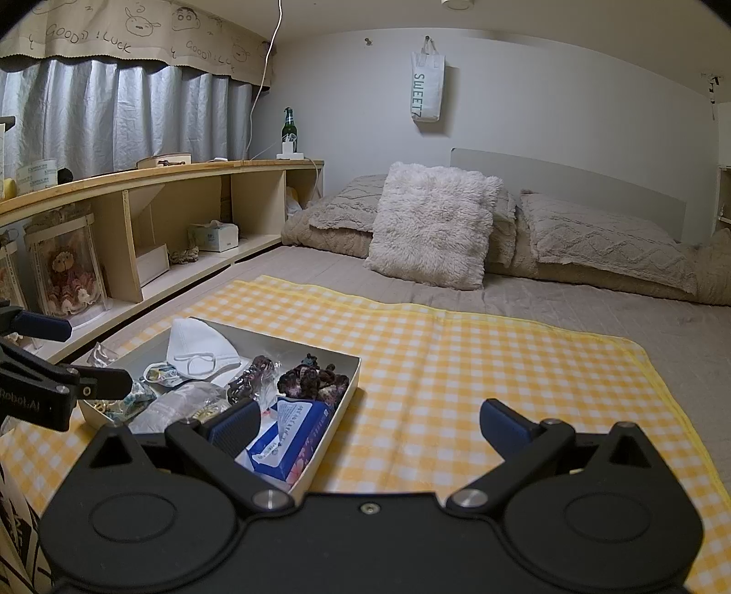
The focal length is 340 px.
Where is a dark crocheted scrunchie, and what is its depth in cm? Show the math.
Position in the image: (313, 379)
Opposite edges: (287, 371), (342, 395)
Apparent span = sqrt((342 - 287)**2 + (395 - 371)**2) = 60 px
Physical span ~ 7.7 cm
Depth = focal length * physical span / apparent span = 340 * 7.7 / 60 = 43.6 cm
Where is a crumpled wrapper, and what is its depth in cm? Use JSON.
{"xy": [103, 354], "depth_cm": 41.8}
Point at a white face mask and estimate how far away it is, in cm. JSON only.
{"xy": [197, 350], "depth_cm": 48.1}
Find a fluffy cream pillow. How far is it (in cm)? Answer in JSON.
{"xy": [434, 224], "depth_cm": 91.6}
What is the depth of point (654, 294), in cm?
88.6
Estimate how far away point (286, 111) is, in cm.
128.6
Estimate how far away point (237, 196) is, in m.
1.20
